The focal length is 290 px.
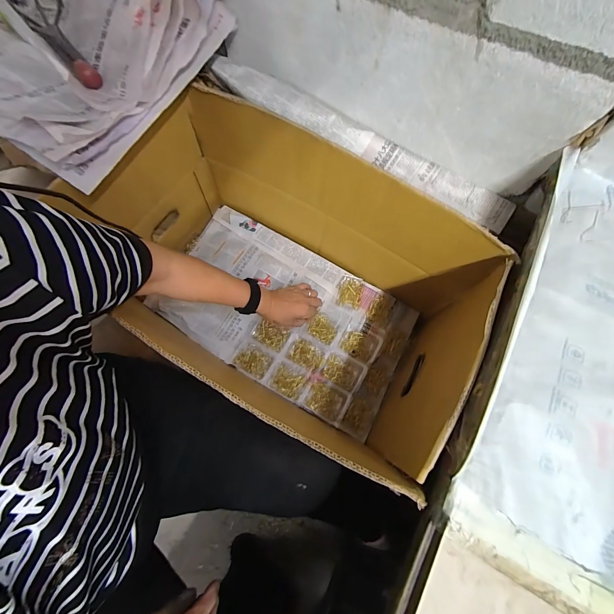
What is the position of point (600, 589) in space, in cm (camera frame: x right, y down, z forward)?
(26.2, 25.2, 26.4)

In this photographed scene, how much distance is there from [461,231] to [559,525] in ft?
1.131

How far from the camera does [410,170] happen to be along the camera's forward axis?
1.684ft

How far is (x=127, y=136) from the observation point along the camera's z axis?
0.398m

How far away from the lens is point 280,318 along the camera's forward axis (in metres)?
0.554

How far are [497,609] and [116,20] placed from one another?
0.853m

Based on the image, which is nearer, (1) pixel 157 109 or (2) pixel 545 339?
(2) pixel 545 339

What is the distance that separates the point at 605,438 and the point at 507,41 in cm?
45.8

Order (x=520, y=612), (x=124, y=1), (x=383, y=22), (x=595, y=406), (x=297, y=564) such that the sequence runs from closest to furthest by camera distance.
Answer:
(x=520, y=612) → (x=595, y=406) → (x=383, y=22) → (x=124, y=1) → (x=297, y=564)

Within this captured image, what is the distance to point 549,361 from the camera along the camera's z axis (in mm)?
322

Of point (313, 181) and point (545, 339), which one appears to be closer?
point (545, 339)

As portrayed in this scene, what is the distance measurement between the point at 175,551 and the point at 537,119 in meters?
1.322

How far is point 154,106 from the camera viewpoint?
0.404 m

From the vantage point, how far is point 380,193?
0.451 metres

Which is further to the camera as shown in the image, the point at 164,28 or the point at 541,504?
the point at 164,28

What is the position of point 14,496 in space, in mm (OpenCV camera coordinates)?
(-198, 128, 196)

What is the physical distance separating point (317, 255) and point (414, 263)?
0.241 metres

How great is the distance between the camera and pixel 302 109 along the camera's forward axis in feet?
1.639

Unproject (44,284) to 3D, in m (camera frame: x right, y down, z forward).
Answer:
(-0.196, -0.017, 0.213)

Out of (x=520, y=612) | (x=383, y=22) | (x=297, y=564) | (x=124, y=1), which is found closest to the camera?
(x=520, y=612)

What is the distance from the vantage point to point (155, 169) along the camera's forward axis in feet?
1.723

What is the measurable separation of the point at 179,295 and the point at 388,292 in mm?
458

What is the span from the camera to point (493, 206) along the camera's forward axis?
1.632ft
